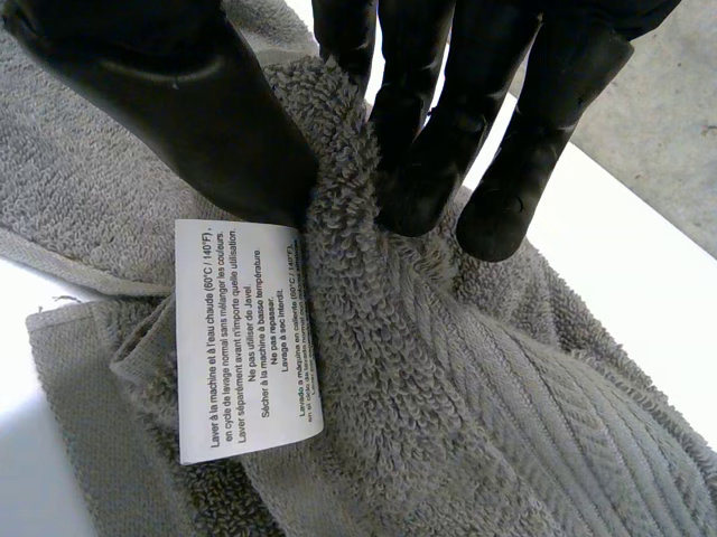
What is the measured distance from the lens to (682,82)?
0.518 meters

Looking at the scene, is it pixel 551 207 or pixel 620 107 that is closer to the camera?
pixel 551 207

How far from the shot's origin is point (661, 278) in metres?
0.467

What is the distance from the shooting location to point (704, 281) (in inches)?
19.81

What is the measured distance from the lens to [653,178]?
1.871ft

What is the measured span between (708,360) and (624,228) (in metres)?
0.158

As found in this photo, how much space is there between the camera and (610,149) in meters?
0.584

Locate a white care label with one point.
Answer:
(249, 337)

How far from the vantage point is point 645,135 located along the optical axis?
557 millimetres

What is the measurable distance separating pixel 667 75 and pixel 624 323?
13.13 inches

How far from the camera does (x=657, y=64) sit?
20.63 inches

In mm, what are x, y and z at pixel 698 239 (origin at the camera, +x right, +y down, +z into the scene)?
(448, -33, 569)

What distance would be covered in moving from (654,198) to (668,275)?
153 mm

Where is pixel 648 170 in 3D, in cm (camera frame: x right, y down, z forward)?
(38.3, -12.3, 57.0)

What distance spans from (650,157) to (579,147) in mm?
85

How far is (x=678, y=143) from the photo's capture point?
543 mm
